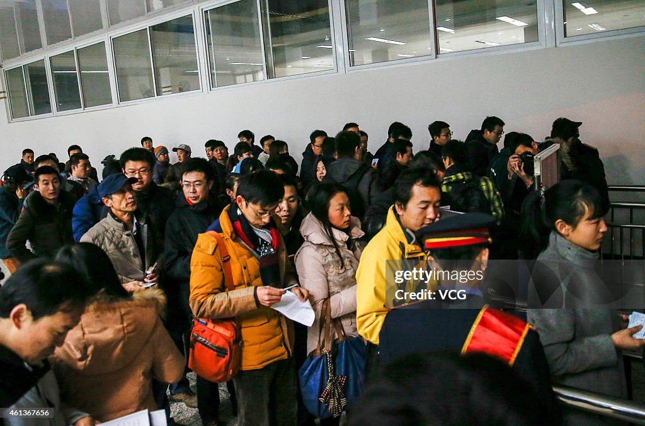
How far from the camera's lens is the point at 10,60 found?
15.3m

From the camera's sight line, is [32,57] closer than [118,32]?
No

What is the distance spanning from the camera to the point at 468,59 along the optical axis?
7273mm

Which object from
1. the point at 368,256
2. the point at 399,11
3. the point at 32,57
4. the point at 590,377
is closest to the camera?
the point at 590,377

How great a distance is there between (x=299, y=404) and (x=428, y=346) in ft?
4.95

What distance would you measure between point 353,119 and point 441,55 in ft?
5.41

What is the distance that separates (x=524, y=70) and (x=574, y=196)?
530 centimetres

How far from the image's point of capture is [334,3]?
837 centimetres

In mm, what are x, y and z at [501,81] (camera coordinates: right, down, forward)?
(2335, -1712, 7027)

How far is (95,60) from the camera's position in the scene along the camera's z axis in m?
12.7

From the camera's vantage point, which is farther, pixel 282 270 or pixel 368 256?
pixel 282 270

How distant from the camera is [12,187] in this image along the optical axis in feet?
17.9

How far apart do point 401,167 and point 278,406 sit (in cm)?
255

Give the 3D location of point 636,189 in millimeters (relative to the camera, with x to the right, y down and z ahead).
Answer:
(2811, -211, 4828)

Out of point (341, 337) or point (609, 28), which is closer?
point (341, 337)

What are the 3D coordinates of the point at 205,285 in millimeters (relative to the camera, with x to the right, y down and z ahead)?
(-531, 329, 2439)

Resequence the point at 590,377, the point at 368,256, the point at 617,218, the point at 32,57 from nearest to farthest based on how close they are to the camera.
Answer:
the point at 590,377 → the point at 368,256 → the point at 617,218 → the point at 32,57

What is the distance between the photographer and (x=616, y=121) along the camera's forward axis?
631 centimetres

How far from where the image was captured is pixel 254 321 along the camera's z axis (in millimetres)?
2596

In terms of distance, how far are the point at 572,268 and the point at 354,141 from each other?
8.99 ft

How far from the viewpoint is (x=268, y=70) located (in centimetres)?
950

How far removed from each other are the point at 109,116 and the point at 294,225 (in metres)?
10.5

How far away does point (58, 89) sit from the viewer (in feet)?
46.0
